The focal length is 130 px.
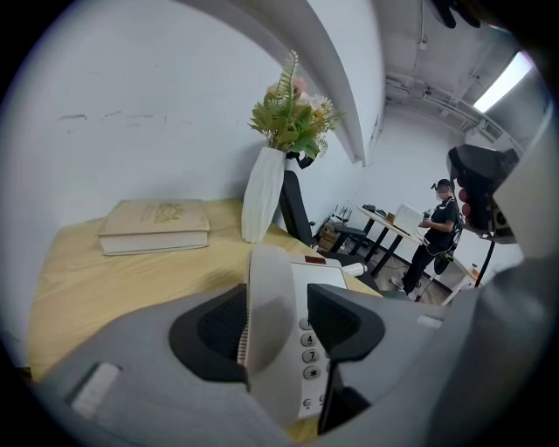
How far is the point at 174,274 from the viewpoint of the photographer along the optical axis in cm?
17.7

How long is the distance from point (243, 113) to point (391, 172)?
132.34 inches

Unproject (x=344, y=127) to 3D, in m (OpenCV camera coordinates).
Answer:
(0.666, -0.980, 1.104)

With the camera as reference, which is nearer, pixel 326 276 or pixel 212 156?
pixel 326 276

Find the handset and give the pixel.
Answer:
(273, 323)

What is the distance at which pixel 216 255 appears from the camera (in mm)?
247

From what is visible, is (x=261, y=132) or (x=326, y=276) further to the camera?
(x=261, y=132)

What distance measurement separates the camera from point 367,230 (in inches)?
61.26

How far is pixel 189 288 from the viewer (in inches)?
6.63

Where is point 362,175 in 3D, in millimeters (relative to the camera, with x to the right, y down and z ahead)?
(1949, -1097, 2740)

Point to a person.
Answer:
(439, 228)

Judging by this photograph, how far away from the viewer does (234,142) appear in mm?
419

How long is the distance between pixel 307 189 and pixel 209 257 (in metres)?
1.05

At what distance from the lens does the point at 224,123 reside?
1.168ft

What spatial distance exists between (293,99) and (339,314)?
0.931ft

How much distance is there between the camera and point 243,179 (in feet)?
1.75

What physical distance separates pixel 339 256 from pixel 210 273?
3.107 ft

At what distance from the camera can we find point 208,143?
35.3 centimetres

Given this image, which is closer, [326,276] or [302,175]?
[326,276]
